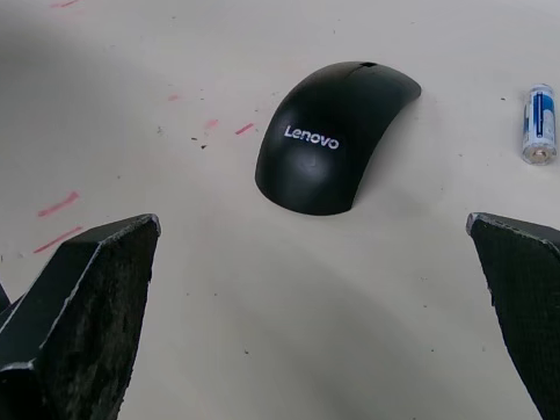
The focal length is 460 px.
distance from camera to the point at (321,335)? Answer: About 16.0 cm.
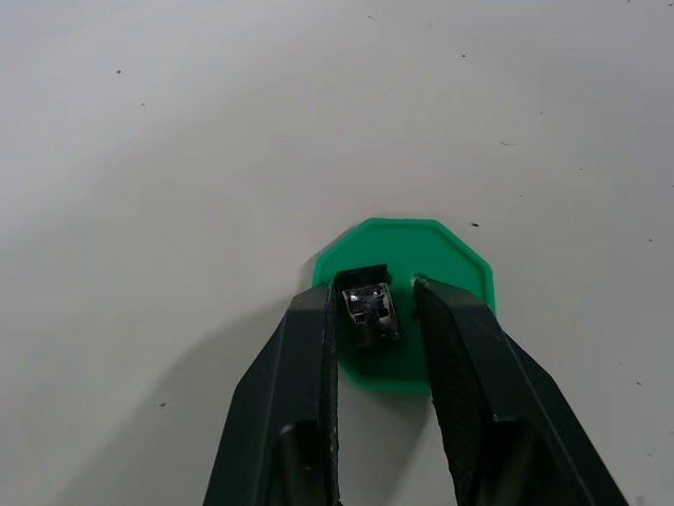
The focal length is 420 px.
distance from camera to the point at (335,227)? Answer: About 12.1 cm.
